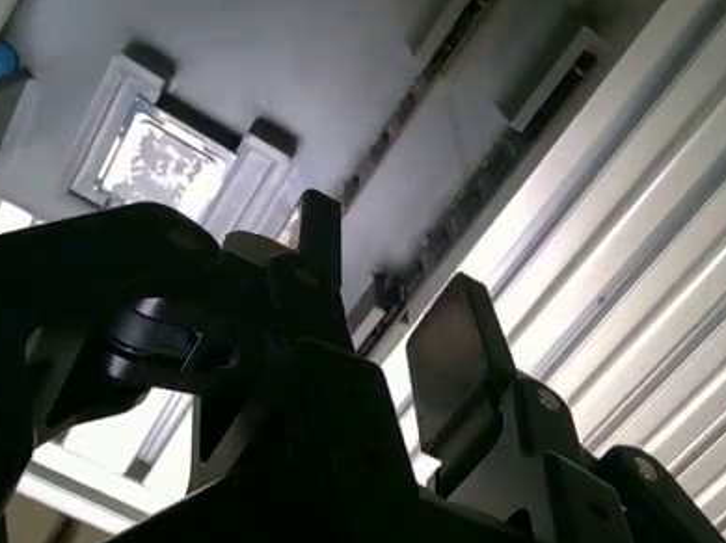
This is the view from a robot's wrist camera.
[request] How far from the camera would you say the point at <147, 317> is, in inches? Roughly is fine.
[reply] 4 in
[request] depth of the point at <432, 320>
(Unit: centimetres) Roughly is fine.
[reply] 15 cm
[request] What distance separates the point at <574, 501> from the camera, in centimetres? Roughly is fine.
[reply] 9 cm
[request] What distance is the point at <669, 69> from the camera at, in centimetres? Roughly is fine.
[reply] 25 cm
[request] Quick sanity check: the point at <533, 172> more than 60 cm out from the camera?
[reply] No
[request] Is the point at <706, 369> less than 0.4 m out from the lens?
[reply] Yes
